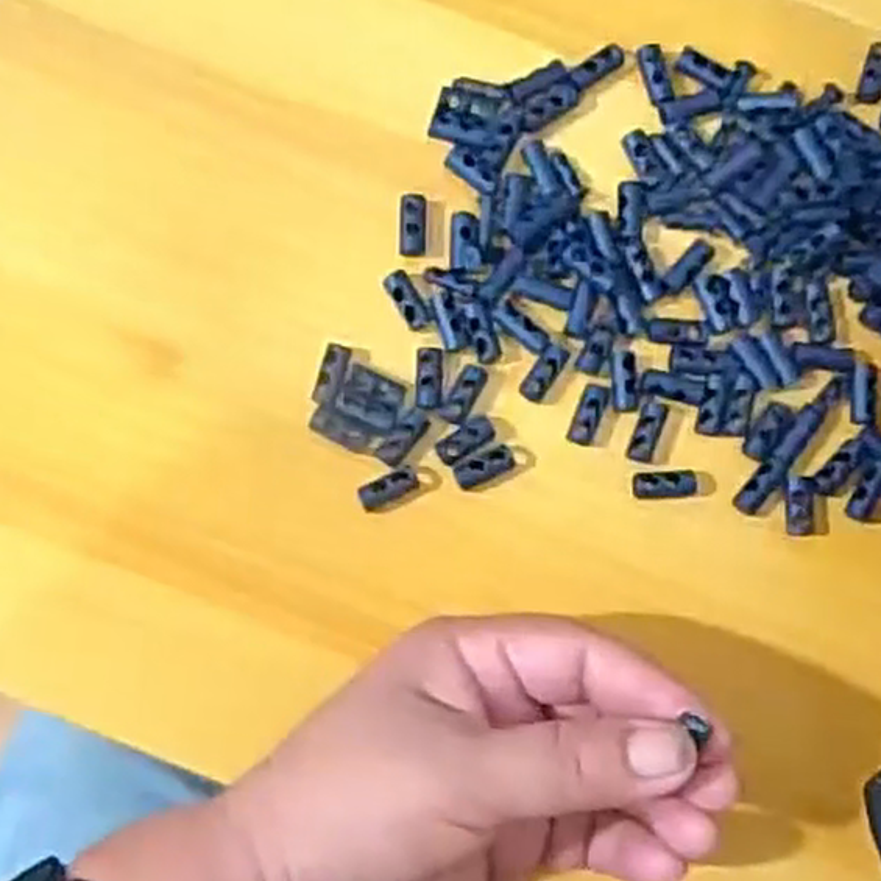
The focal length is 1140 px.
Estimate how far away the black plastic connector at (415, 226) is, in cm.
34.7
